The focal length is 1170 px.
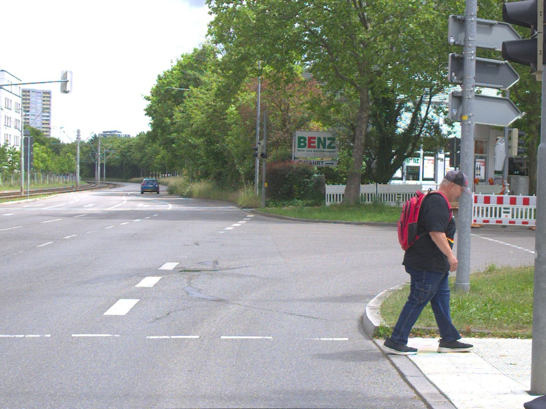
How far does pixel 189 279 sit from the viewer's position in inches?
675

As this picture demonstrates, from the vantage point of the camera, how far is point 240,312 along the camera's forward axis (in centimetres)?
1318

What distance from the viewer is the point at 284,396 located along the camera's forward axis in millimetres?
8315

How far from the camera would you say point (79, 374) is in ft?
29.8

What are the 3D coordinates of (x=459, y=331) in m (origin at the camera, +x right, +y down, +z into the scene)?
(1.59, 1.08, 9.97)

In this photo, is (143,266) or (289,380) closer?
(289,380)

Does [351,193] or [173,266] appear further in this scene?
[351,193]

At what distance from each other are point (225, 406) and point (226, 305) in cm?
616

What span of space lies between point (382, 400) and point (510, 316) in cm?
417

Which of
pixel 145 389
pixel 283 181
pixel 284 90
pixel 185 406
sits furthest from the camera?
pixel 284 90

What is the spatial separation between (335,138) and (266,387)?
154ft

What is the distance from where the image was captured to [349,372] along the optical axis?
931 centimetres

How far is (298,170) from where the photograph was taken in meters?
53.5

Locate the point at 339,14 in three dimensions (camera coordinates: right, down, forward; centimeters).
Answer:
(242, -683, 4239)

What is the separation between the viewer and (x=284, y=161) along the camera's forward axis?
5503cm

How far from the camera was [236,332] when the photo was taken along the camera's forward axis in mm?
11504

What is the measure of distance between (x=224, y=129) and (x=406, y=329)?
60318mm

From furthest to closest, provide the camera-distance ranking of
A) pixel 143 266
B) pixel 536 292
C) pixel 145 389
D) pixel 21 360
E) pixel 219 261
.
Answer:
pixel 219 261, pixel 143 266, pixel 536 292, pixel 21 360, pixel 145 389

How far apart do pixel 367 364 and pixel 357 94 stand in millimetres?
44663

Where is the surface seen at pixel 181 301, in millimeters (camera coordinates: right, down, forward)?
(-1125, 1174, 14277)

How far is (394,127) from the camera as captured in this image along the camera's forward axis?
5299 cm

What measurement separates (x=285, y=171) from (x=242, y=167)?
17.0 m
